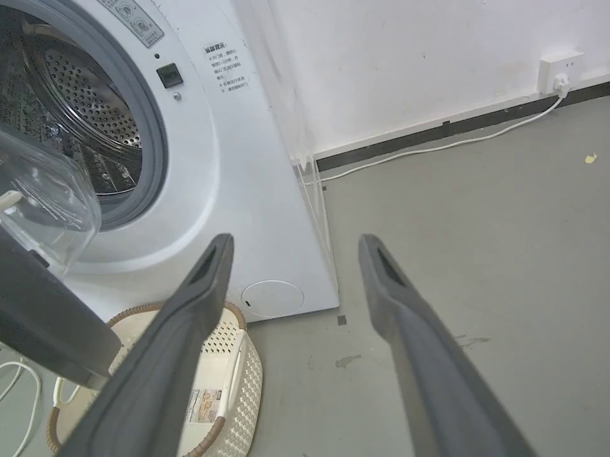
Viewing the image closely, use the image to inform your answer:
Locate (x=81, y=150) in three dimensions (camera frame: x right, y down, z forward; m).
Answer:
(-0.314, -0.109, 0.415)

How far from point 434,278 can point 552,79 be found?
672 mm

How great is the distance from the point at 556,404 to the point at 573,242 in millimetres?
312

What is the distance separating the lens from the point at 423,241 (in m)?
0.690

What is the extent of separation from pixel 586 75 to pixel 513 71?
22.3 cm

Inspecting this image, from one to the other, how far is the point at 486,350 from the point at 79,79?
0.689 metres

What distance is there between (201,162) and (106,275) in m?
0.284

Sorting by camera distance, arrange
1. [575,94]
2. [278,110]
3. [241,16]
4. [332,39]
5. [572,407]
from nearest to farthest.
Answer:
[241,16]
[278,110]
[572,407]
[332,39]
[575,94]

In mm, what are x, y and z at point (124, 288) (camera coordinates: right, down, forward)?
(-319, 106, 533)

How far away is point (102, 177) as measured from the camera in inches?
17.36

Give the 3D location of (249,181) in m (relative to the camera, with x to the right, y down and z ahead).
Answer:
(-0.072, -0.061, 0.400)

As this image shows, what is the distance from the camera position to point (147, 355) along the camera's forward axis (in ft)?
0.211

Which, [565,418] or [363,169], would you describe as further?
[363,169]

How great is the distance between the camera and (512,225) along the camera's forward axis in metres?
0.655

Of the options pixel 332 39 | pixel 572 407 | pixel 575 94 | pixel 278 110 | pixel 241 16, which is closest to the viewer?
pixel 241 16

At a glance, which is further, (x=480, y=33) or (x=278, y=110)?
(x=480, y=33)

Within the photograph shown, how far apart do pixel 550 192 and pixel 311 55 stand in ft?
2.102

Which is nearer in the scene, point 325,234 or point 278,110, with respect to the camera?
point 278,110

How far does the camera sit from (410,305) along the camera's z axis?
8.1cm

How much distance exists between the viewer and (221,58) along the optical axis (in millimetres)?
305

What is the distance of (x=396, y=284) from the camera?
89 mm

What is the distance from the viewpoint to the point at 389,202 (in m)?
0.815

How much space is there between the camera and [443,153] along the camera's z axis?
2.949 ft
